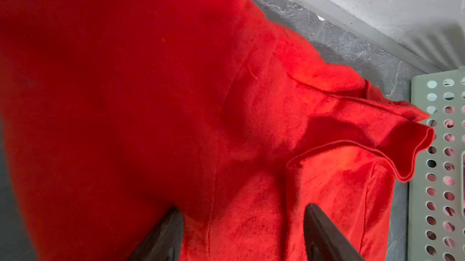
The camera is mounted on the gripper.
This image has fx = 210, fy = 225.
**Fingertips to the mint-green lattice basket @ (459,181), what's the distance? Answer in a sentence.**
The gap from the gripper tips to the mint-green lattice basket @ (459,181) is around 26.2 cm.

